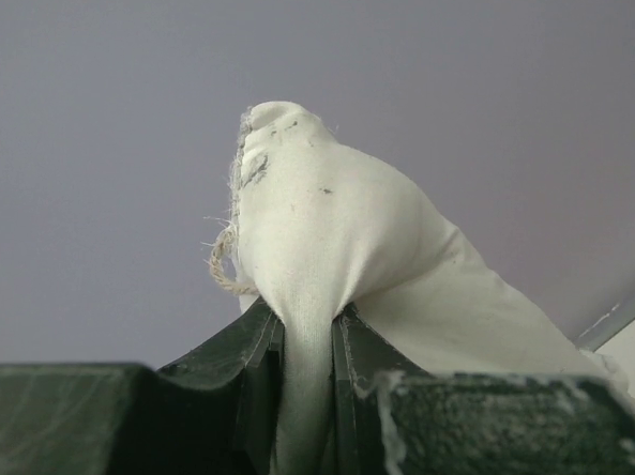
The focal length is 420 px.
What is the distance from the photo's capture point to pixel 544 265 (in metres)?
0.654

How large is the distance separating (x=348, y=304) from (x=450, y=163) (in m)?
0.486

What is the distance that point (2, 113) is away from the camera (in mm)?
452

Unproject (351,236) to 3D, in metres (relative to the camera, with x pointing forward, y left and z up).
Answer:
(0.120, -0.010, 0.000)

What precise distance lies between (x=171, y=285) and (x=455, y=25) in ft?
1.575

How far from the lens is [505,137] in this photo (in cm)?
56.7

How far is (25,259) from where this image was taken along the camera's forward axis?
19.55 inches

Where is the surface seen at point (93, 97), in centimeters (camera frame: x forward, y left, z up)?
(46.4, 24.5, 15.3)

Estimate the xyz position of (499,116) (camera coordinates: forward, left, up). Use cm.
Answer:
(55.4, -24.3, 16.2)

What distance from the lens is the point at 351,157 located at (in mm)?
140

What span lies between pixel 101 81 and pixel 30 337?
32.7 cm

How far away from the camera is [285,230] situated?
12.1cm

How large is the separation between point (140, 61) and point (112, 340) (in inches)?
13.68

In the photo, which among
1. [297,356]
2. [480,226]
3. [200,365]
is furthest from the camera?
[480,226]

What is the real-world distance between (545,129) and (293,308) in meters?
0.598

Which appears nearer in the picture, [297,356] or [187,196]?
[297,356]

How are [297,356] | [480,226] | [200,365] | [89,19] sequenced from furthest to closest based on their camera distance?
1. [480,226]
2. [89,19]
3. [297,356]
4. [200,365]

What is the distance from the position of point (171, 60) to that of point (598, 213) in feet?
2.142

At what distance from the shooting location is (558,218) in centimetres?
63.3

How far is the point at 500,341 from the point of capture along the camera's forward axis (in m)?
0.162

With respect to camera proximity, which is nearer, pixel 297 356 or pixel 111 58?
pixel 297 356

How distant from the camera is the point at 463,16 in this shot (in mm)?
507

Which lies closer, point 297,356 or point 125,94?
point 297,356
